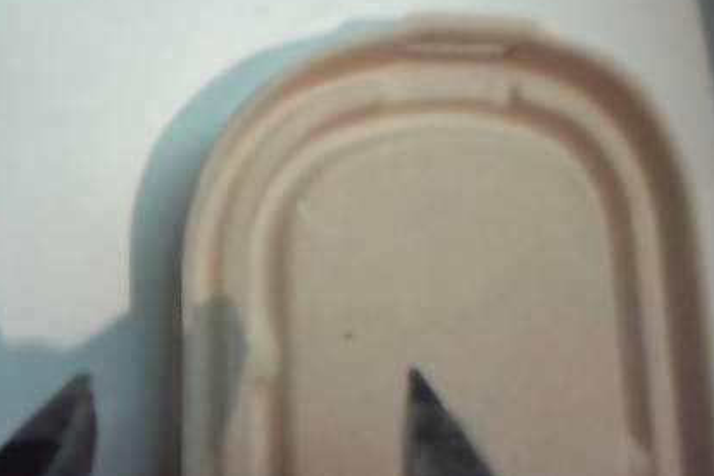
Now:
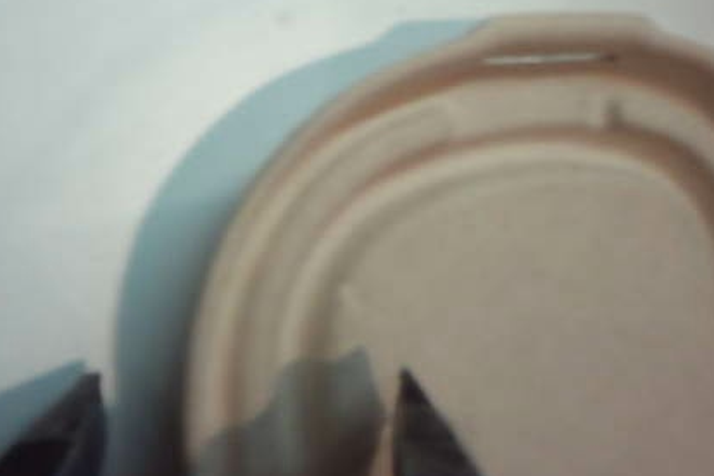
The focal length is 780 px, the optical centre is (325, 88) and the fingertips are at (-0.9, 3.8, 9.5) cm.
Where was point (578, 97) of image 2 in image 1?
[486, 79]
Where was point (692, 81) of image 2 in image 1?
[578, 73]
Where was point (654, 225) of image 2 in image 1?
[550, 184]
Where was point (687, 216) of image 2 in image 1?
[577, 179]
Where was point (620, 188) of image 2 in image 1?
[522, 153]
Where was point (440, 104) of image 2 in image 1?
[375, 77]
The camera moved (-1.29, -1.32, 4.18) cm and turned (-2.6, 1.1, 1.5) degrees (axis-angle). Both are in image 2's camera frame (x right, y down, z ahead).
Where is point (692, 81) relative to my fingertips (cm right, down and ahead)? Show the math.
Same point in image 1: (578, 73)
Lens distortion: small
With the camera's turn undone = (578, 73) rotated by (2.6, -1.1, -1.5) degrees = (561, 31)
Disparity in x = 561 − 692 = -131 px
Pixels from centre = 561 − 325 = 236 px
Depth = (focal length × move right − pixels from centre × move ahead) / disparity = (780 × (-1.29) − 236 × 4.18) / (-131) = (-1006.2 − 986.48) / (-131) = -1992.68 / (-131) = 15.2 cm
Right of the camera = (x − centre x) × depth / focal length = (692 − 325) × 15.2 / 780 = 7.2 cm
Down from the camera = (y − centre y) × depth / focal length = (81 − 88) × 15.2 / 780 = -0.1 cm
From the fingertips = (right, down, depth) − fingertips = (7.2, -0.1, 15.2) − (-0.9, 3.8, 9.5) = (8.1, -3.9, 5.7) cm
Would the fingertips close on that exact spot? no
